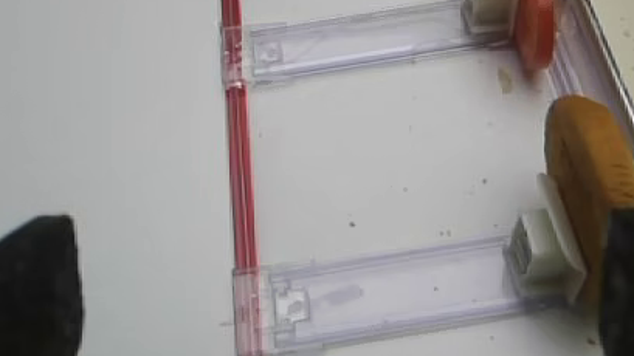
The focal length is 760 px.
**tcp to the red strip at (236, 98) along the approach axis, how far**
approx. 10.4in

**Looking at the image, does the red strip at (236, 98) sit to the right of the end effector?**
no

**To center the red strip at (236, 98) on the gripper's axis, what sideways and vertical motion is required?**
left 2.0in, down 3.1in

